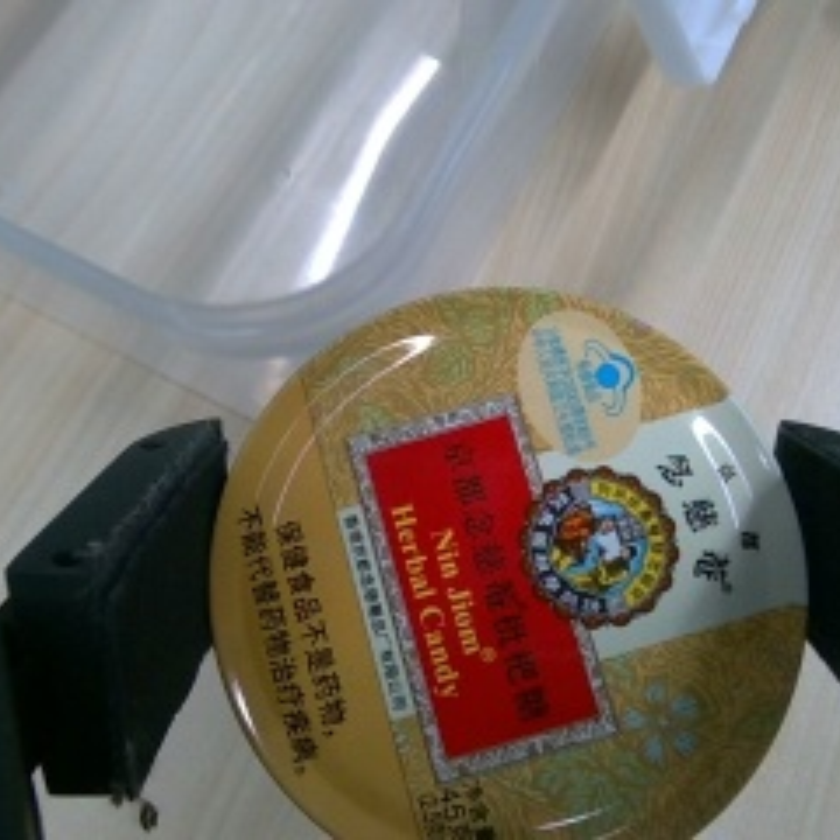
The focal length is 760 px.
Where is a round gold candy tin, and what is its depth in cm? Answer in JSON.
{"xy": [509, 582], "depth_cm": 8.2}
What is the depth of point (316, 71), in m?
0.257
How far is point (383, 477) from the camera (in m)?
0.083
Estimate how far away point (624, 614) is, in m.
0.081
